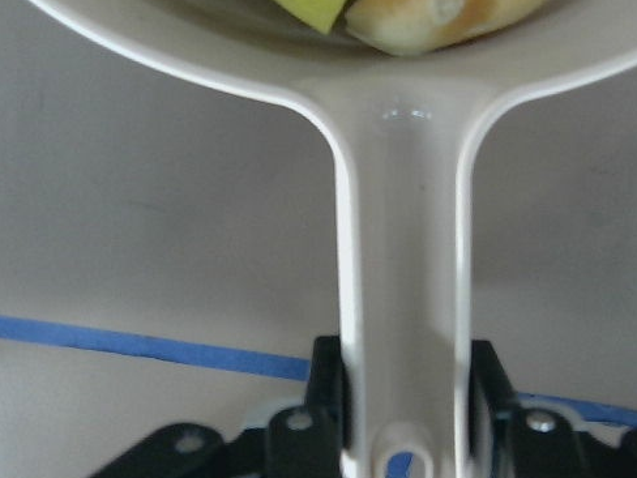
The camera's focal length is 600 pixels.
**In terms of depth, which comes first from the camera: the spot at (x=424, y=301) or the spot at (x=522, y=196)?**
The spot at (x=424, y=301)

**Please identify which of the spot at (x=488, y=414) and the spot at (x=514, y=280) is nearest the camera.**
The spot at (x=488, y=414)

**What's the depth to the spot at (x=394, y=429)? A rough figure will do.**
14 cm

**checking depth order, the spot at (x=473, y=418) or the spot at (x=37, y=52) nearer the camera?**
The spot at (x=473, y=418)

